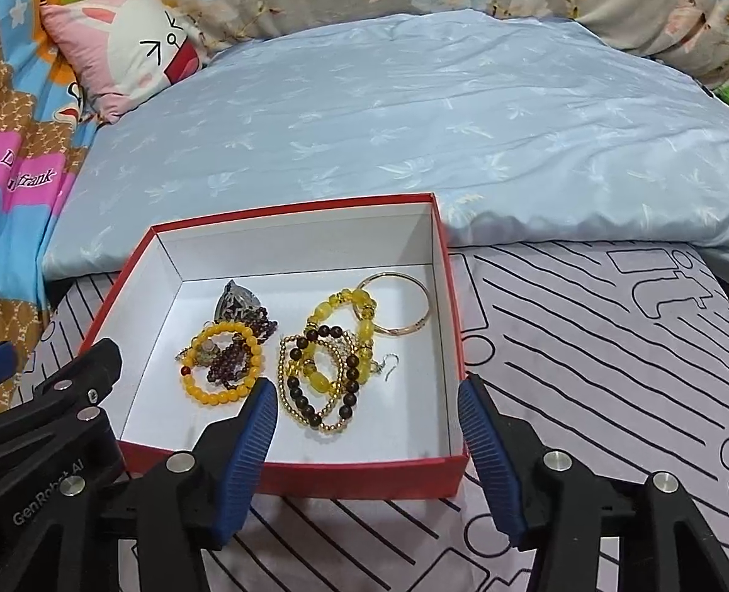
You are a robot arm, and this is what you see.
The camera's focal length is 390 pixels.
- I need the actual distance from the surface at (102, 502) to the surface at (541, 328), not the on-screen one. [metres] Leave out the unit.
= 0.258
- Of the surface at (435, 374) and the surface at (367, 64), which has the smaller depth?
= surface at (435, 374)
- From the viewpoint of this shot, is the surface at (102, 502) under 0.03 m away?
= no
- What's the as-the-crow-flies distance from the surface at (453, 570) to the surface at (435, 374), in metres? Leave out the unit.
= 0.120
- Between the surface at (619, 328) and the surface at (453, 570), which is nearer the lens?
= surface at (453, 570)
- From the camera's viewpoint, is the surface at (296, 465) closer in than the surface at (541, 328)?
= yes
